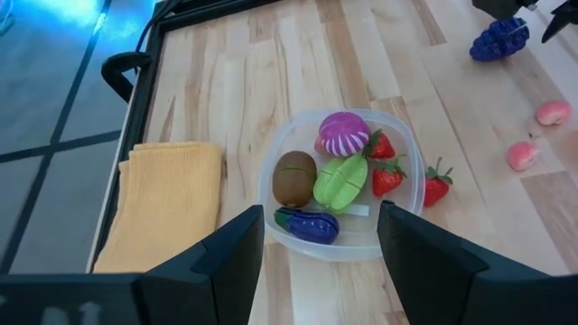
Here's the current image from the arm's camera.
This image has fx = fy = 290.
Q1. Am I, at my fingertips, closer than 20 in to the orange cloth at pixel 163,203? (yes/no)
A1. yes

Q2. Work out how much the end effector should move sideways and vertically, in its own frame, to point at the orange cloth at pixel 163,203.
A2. 6.9 in to the left and 4.6 in down

